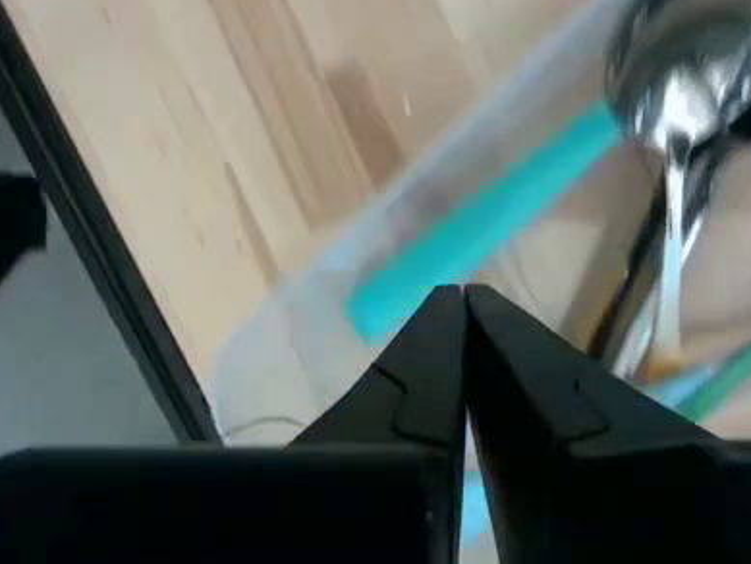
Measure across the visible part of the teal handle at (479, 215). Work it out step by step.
Actual span: about 1.6 cm
Endpoints: (467, 199), (502, 244)
Span in pixels = sqrt((502 - 467)^2 + (244 - 199)^2) = 57 px
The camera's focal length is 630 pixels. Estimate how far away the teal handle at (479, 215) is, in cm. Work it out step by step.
Distance from the camera = focal length * actual span / span in pixels = 630 * 1.6 / 57 = 17.7 cm
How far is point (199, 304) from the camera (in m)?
0.233
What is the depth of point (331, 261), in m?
0.219
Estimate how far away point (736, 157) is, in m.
0.187
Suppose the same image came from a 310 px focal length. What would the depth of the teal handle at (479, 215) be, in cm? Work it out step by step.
Distance from the camera = focal length * actual span / span in pixels = 310 * 1.6 / 57 = 8.7 cm
